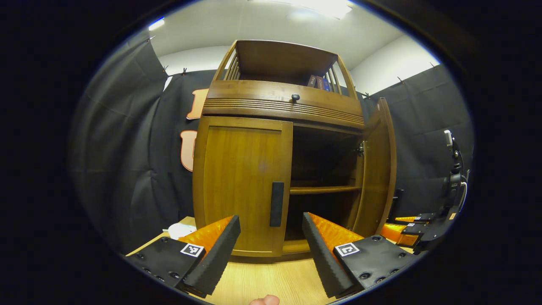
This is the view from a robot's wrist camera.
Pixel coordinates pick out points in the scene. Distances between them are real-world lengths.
The distance of the point at <265, 101> from the point at <239, 197> is about 32 cm.
In the comparison between the point at <277, 214> and the shoe cabinet at <279, 105>, the closer to the camera is the point at <277, 214>.
Along the camera's viewing axis, the shelf at <324, 189> is 38 cm out.
